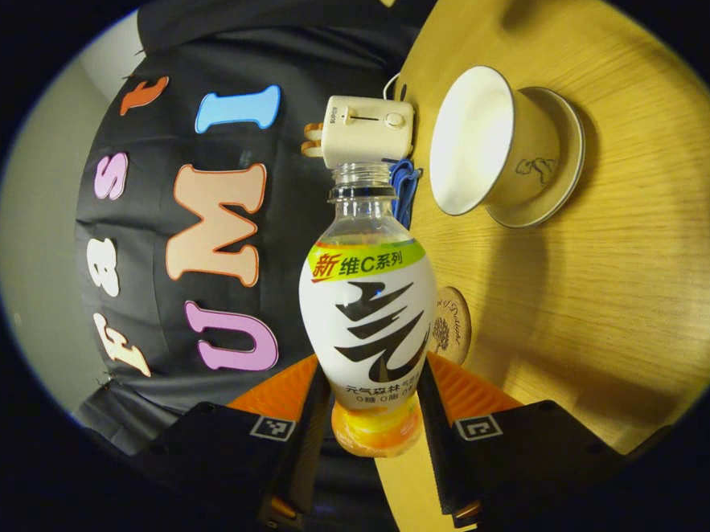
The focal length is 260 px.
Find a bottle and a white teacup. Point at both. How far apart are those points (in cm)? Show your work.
Bottle: pixel (365, 276), depth: about 9.0 cm
White teacup: pixel (512, 165), depth: about 7.7 cm
Offset in the image plane: about 6.8 cm
Depth offset = 9.0 - 7.7 = 1.3 cm
Total distance = sqrt(offset in the image plane^2 + depth offset^2) = sqrt(6.8^2 + 1.3^2) = 6.9 cm
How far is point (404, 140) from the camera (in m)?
0.390
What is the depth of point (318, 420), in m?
0.083
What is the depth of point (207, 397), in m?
0.589
